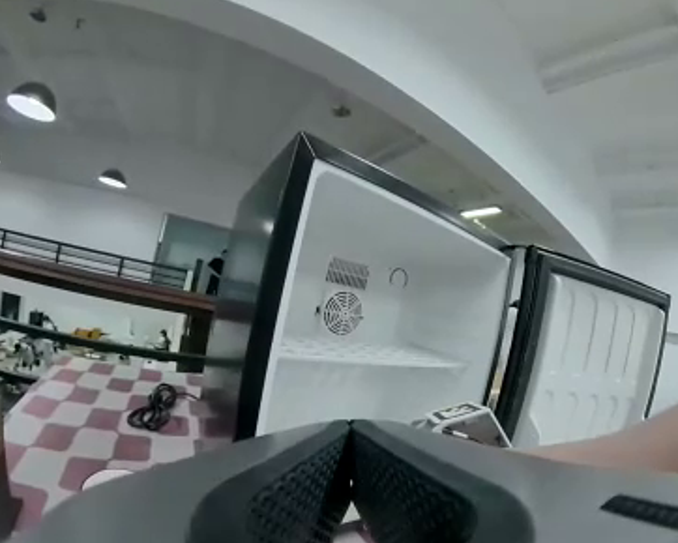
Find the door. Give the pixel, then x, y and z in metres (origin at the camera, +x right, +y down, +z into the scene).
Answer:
(596, 354), at (0.463, 0.147, 0.388)

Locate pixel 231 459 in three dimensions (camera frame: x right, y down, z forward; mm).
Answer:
(-32, 56, 72)

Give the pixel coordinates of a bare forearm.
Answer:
(656, 433)

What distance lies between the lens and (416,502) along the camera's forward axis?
0.065 m

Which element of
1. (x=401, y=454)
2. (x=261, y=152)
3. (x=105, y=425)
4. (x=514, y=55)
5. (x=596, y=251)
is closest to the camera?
(x=401, y=454)

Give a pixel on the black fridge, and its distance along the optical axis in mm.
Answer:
[321,300], 496 mm

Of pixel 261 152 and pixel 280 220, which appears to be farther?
pixel 261 152

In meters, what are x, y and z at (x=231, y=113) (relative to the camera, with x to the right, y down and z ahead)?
(-1.241, -1.826, 2.942)

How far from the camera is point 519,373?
0.381 metres

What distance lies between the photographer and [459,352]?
473 millimetres

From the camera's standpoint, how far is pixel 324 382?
512 mm

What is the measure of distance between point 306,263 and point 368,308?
0.509 feet

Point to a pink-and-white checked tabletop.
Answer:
(57,392)

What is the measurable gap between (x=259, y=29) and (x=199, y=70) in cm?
187.2

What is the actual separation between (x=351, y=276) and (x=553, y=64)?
9.889 ft

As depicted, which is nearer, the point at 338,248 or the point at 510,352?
the point at 510,352

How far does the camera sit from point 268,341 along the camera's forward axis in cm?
24.2

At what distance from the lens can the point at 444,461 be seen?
6.8 centimetres

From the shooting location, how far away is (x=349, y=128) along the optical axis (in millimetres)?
3004

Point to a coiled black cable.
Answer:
[156,407]

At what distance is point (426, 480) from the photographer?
6.4 centimetres

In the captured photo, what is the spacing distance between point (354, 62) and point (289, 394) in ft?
4.454
